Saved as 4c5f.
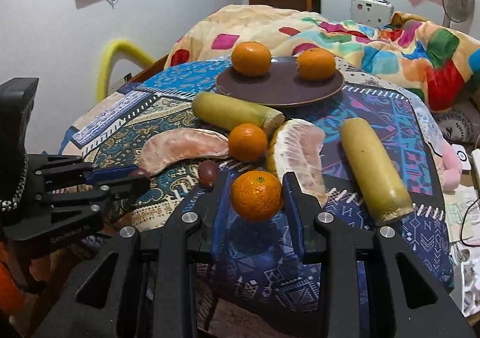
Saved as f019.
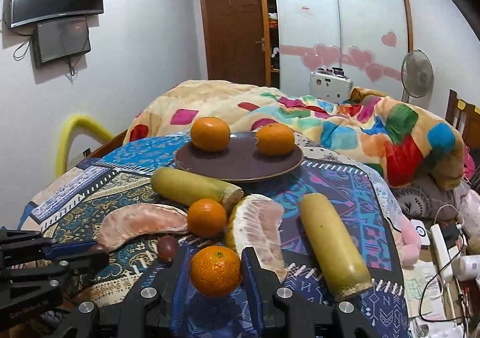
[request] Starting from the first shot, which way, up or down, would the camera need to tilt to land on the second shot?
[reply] Up.
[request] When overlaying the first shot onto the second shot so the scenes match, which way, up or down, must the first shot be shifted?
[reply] Down.
